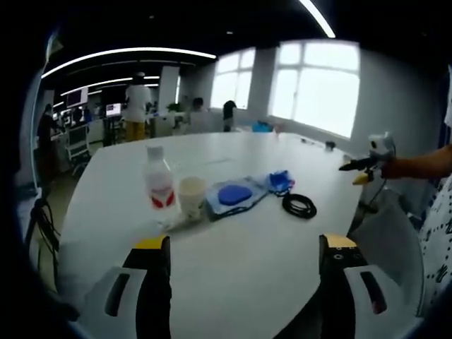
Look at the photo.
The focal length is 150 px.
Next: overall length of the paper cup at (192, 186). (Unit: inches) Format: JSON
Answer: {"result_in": 3.7}
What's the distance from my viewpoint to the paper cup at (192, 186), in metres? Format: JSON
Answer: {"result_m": 0.310}
